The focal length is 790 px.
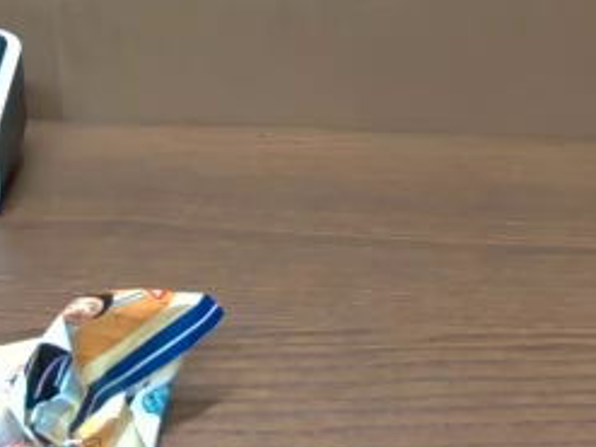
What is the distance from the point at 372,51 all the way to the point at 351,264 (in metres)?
0.214

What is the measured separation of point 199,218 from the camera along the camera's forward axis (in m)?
0.506

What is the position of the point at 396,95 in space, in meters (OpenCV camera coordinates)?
(0.080, -0.104, 0.627)

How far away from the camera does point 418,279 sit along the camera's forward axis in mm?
458

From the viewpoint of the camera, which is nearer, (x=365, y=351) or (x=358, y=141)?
(x=365, y=351)

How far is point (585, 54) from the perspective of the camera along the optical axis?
610mm

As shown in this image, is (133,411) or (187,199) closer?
(133,411)

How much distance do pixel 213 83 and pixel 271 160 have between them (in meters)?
0.088

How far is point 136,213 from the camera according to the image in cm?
50.9

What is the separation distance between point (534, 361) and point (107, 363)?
8.37 inches

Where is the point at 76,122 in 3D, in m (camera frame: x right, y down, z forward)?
(-0.182, -0.084, 0.636)

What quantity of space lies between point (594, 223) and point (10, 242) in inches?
14.65

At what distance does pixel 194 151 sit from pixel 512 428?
328 mm

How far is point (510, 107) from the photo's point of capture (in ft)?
2.074

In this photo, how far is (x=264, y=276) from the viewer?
45.4cm

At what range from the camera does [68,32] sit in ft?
1.970

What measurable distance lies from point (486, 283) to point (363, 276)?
2.79 inches

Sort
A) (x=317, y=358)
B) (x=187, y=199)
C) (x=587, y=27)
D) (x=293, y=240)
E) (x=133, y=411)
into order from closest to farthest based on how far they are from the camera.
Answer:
1. (x=133, y=411)
2. (x=317, y=358)
3. (x=293, y=240)
4. (x=187, y=199)
5. (x=587, y=27)

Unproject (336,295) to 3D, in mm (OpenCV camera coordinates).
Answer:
(21, 39, 440)

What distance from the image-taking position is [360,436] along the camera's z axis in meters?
0.349

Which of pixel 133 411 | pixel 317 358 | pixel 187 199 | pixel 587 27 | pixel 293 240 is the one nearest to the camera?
pixel 133 411

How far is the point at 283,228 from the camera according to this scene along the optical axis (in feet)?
1.644

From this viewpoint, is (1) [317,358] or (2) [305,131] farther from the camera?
(2) [305,131]
